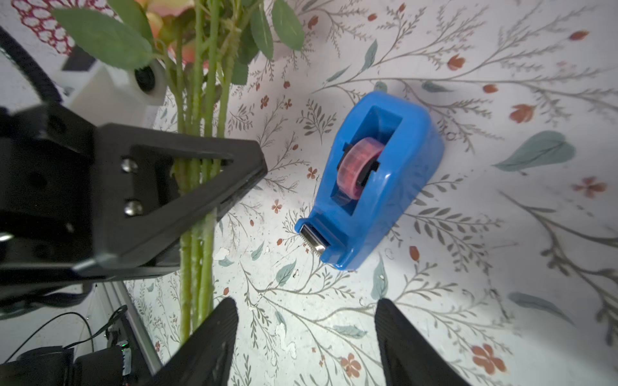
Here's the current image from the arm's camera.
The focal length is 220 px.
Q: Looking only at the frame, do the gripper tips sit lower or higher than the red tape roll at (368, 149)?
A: lower
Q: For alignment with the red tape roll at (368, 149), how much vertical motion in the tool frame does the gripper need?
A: up by 4.9 centimeters
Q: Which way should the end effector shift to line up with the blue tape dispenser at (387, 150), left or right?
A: right
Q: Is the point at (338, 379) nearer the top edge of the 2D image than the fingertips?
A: no
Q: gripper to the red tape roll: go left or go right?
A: right
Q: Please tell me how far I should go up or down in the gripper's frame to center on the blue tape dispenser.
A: up by 4.9 centimeters
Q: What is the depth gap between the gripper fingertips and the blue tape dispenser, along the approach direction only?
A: approximately 6.4 centimeters
